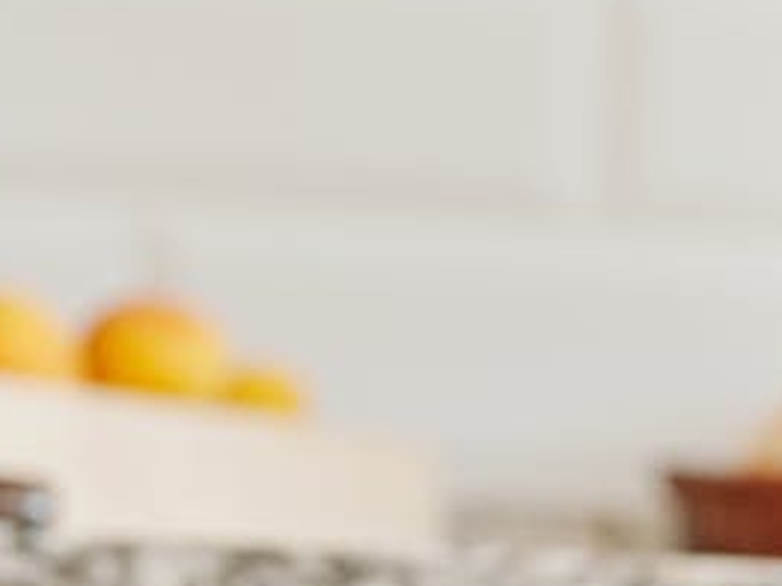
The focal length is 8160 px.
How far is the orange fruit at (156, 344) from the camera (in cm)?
234.3
